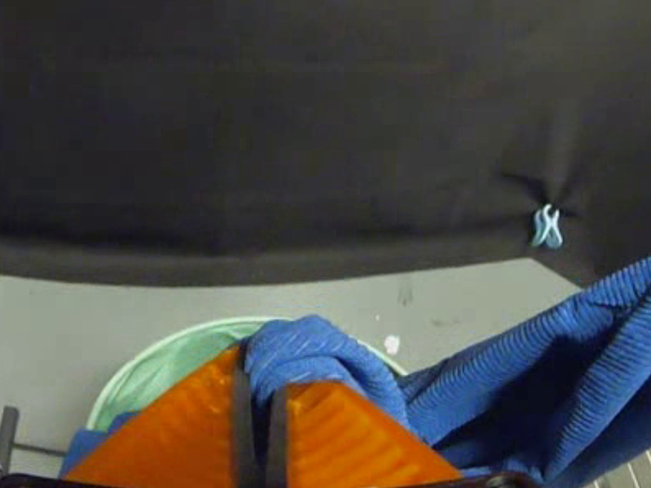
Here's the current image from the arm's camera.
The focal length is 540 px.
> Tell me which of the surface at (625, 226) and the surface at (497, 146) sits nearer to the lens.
surface at (497, 146)
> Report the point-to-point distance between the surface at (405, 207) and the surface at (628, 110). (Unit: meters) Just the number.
0.532
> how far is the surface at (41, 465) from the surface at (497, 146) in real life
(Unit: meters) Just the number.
1.081
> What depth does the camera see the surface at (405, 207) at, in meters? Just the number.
1.090
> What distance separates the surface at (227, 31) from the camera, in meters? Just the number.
0.628
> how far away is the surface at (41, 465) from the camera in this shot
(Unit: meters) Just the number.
0.725
